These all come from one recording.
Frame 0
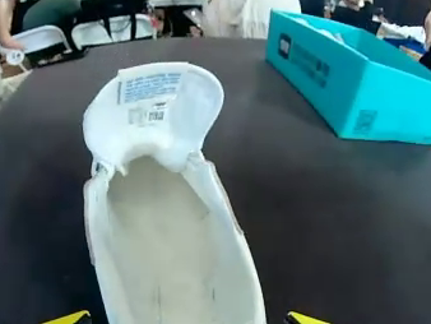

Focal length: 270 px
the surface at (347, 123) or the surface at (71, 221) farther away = the surface at (347, 123)
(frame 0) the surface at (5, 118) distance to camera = 43.1 cm
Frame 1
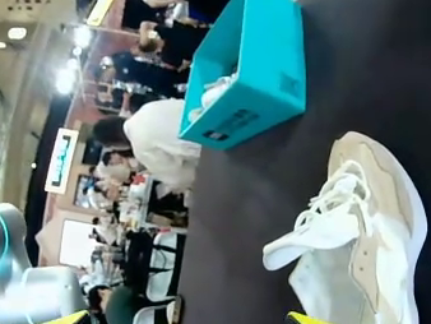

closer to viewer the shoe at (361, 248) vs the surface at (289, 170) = the shoe at (361, 248)
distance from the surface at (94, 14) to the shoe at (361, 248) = 635.7 cm
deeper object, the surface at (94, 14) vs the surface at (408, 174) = the surface at (94, 14)
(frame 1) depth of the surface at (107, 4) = 484.5 cm
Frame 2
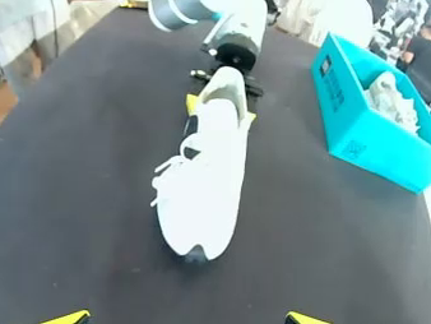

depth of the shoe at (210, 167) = 31.9 cm
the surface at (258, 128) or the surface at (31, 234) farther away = the surface at (258, 128)
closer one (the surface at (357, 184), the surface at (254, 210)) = the surface at (254, 210)
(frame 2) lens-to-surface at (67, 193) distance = 34.4 cm
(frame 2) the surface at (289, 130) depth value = 53.2 cm
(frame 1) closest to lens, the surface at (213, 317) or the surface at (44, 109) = the surface at (213, 317)
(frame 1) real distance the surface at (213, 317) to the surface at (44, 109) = 620.4 cm
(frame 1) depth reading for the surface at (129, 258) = 134.1 cm
